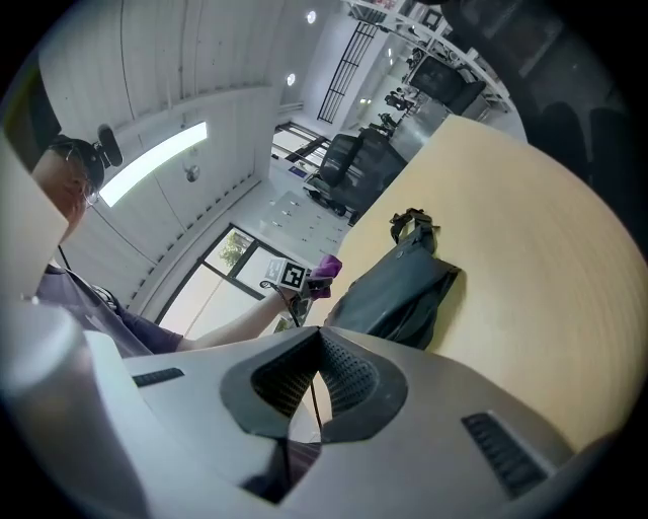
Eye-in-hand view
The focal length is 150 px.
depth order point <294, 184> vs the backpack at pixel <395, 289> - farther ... point <294, 184>
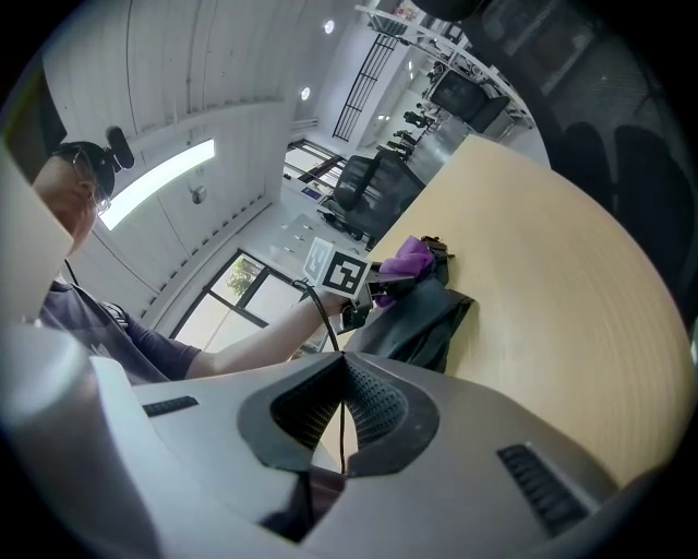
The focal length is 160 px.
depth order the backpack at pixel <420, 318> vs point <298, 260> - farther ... point <298, 260>
